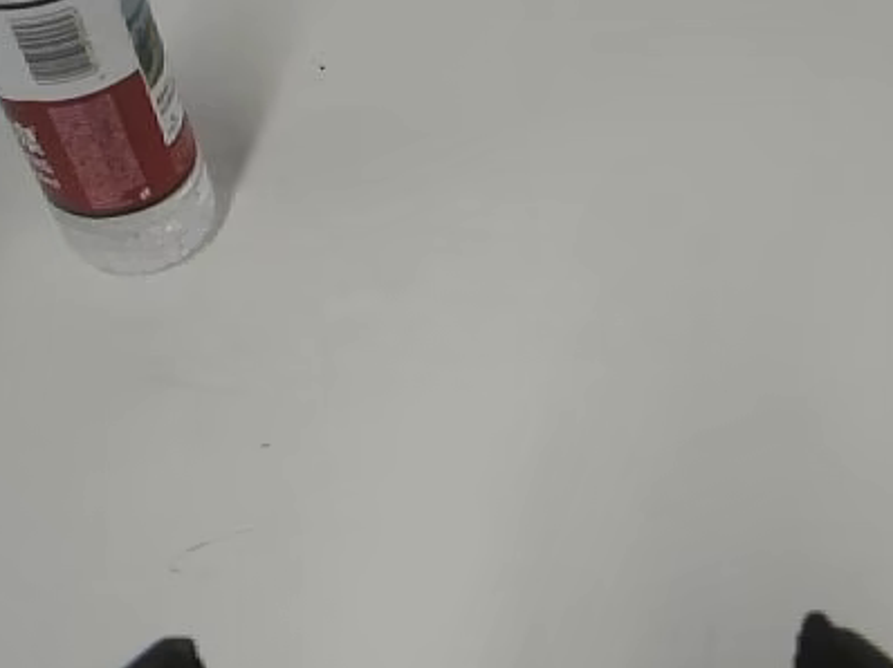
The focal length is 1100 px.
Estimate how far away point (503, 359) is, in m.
0.423
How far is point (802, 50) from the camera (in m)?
0.529
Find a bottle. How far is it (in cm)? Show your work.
Pixel: (93, 119)
Edges: (19, 140), (168, 68)
Size in pixels = √((168 − 19)² + (140 − 68)²) = 165 px
True size ≈ 5.9 cm
Distance = focal length × true size ÷ size in pixels = 1100 × 5.9 ÷ 165 = 39.3 cm
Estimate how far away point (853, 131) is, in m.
0.494
